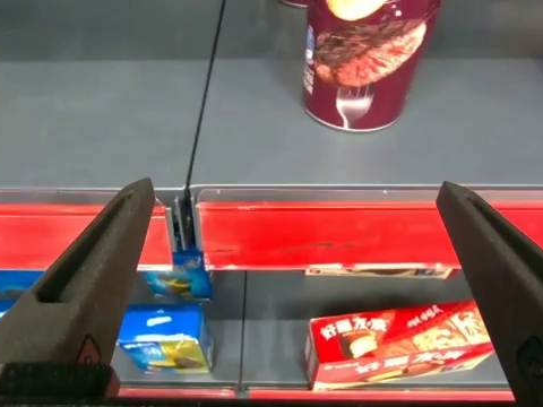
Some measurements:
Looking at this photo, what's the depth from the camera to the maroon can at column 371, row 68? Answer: About 19.4 centimetres
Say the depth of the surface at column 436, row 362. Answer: About 46.6 centimetres
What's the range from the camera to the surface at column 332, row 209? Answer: About 19.4 centimetres
